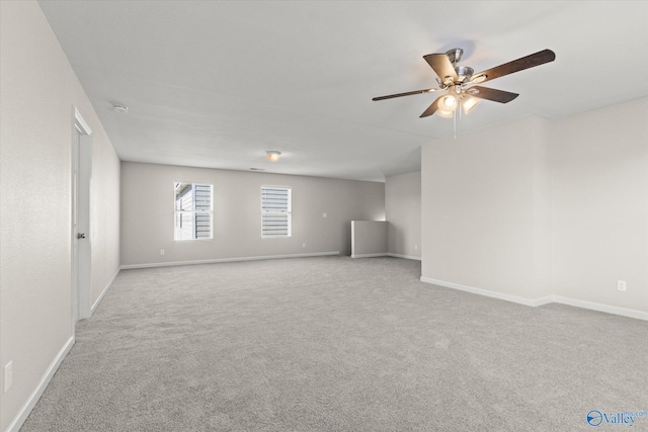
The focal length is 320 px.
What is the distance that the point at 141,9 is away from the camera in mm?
1942

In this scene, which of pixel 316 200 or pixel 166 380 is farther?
pixel 316 200

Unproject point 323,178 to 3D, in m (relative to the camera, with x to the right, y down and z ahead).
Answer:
(-0.01, -1.08, 9.35)

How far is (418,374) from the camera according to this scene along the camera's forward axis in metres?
2.15

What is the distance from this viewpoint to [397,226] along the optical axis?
903 cm

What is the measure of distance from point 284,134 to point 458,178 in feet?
8.72

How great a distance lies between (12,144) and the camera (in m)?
1.57

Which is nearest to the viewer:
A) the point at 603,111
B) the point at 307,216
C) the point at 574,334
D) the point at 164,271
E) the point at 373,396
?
the point at 373,396

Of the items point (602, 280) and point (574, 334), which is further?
point (602, 280)

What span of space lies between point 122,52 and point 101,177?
2353 mm

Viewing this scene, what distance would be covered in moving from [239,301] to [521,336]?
307 centimetres

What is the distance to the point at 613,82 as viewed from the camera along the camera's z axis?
3012 millimetres

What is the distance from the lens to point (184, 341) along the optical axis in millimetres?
2746

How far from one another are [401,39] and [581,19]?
1.13m

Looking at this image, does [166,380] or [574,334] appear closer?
[166,380]

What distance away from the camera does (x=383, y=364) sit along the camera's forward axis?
2.30 metres

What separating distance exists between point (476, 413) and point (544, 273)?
3.01 metres

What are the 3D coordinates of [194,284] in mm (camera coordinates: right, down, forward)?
(-2064, 1101, 5164)

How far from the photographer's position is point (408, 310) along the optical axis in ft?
12.1

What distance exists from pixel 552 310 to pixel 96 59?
511 cm

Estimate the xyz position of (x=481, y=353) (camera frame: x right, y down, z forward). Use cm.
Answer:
(121, 106, 249)

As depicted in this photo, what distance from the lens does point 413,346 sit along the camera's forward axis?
2.63 m

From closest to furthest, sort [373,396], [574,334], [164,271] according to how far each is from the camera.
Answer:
[373,396]
[574,334]
[164,271]
